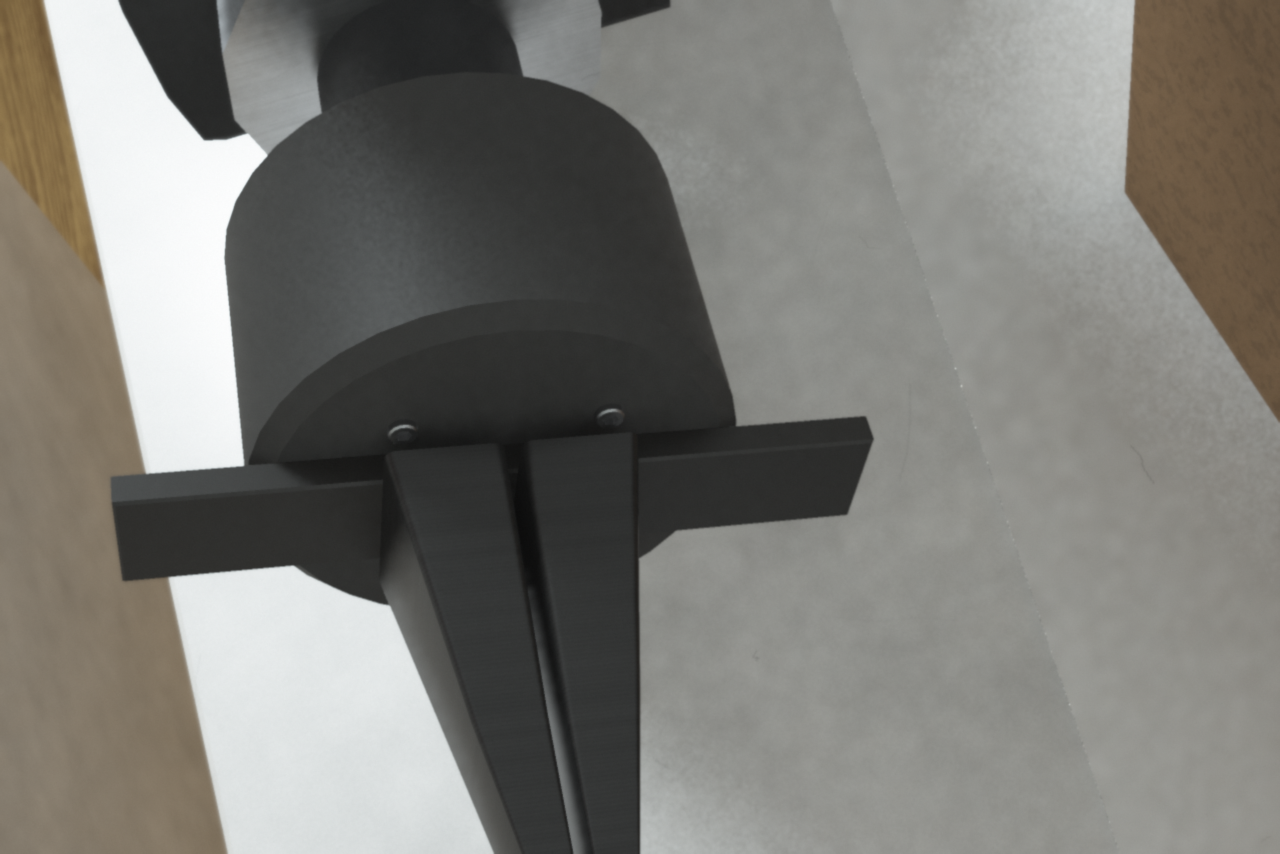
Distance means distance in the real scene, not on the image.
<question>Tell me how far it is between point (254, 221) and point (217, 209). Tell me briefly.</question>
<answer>From point (254, 221) to point (217, 209) it is 231 mm.</answer>
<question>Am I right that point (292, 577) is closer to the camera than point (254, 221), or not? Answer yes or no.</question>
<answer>No</answer>
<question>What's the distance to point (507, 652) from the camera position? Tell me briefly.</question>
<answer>In camera coordinates, point (507, 652) has a depth of 294 mm.</answer>
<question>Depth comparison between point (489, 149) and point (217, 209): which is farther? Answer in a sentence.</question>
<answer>Looking at point (489, 149) and point (217, 209), the one further back is point (217, 209).</answer>
